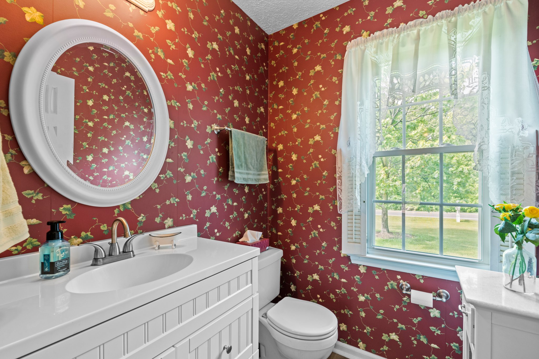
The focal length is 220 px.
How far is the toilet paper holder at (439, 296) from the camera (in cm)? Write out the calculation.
Endpoints: (398, 285), (450, 296)
Real span ≈ 30.2 cm
Span in pixels = sqrt((450 - 398)^2 + (296 - 285)^2) = 53 px
Depth = focal length * real span / span in pixels = 220 * 30.2 / 53 = 125.4 cm
